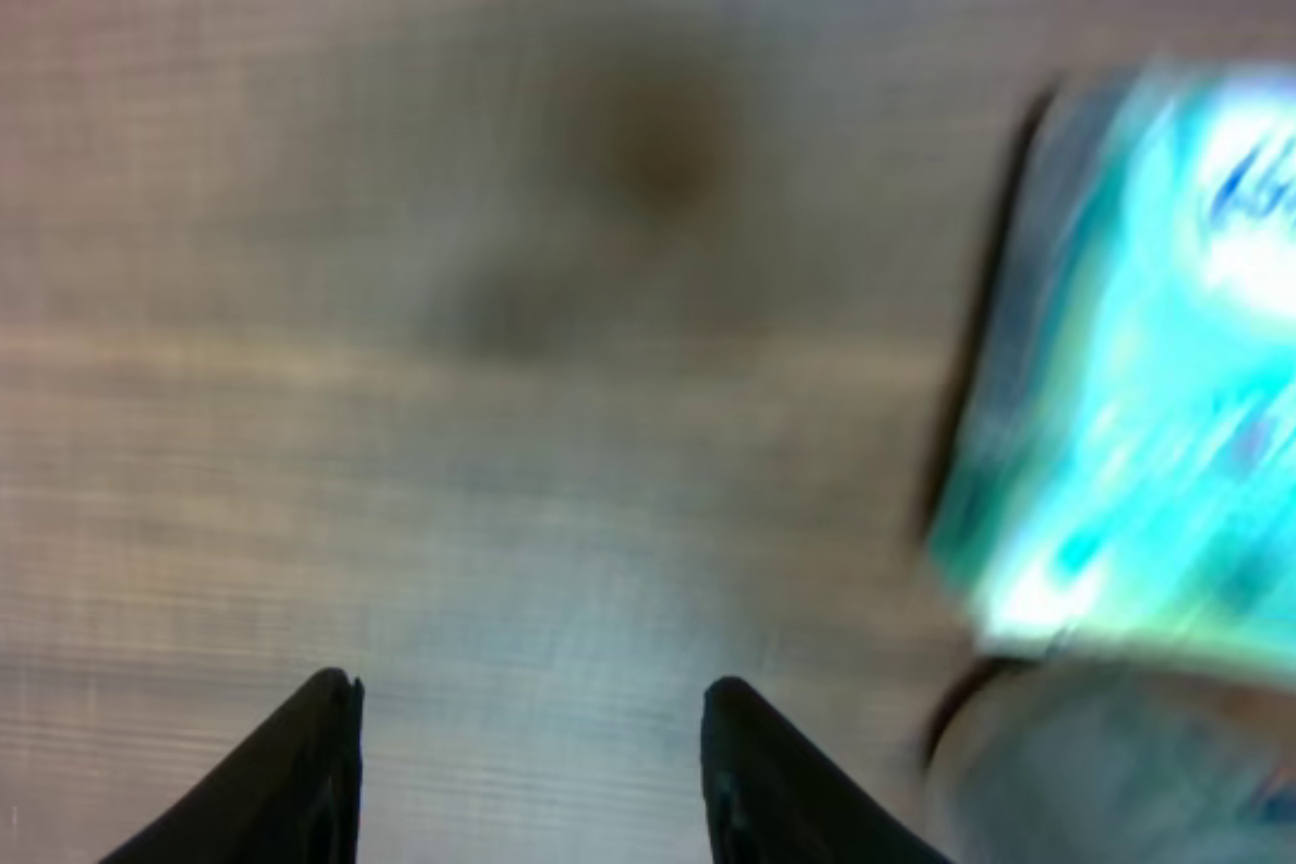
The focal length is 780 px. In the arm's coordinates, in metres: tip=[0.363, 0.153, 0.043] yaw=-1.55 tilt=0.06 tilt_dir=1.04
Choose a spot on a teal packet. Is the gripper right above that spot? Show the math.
Teal packet: pixel (1131, 524)
Where the gripper would land: (568, 516)
Offset right in the image ≈ 0.081 m
Offset up in the image ≈ 0.014 m
Image right, in the arm's axes = (cos(yaw), sin(yaw)) = (cos(-1.55), sin(-1.55)) = (0.021, -1.000)
Image up, in the arm's axes = (-sin(yaw), cos(yaw)) = (1.000, 0.021)
Move = offset right × image right + offset up × image up = 0.081 × (0.021, -1.000) + 0.014 × (1.000, 0.021) = (0.016, -0.081) m
Goal = tip + move = (0.363, 0.153) + (0.016, -0.081) = (0.379, 0.072) m
Length of the move = √(0.016² + (-0.081)²) = 0.083 m
Lined up (within 0.02 m)? 0.083 ≥ 0.02, so no
